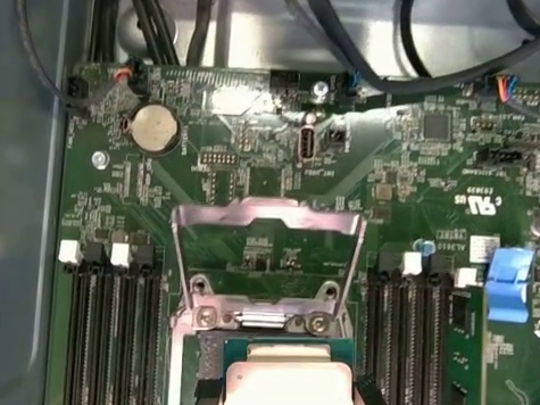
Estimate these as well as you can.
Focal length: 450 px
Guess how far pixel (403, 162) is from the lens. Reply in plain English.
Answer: Looking through the camera, pixel (403, 162) is about 8 inches away.
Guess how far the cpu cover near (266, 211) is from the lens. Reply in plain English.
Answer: Looking through the camera, the cpu cover near (266, 211) is about 6 inches away.
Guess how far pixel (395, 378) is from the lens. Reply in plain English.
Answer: Looking through the camera, pixel (395, 378) is about 7 inches away.
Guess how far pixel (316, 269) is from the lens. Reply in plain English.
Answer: Looking through the camera, pixel (316, 269) is about 8 inches away.
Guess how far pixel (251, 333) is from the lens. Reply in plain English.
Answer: Looking through the camera, pixel (251, 333) is about 7 inches away.
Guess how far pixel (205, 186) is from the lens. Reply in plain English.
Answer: Looking through the camera, pixel (205, 186) is about 8 inches away.
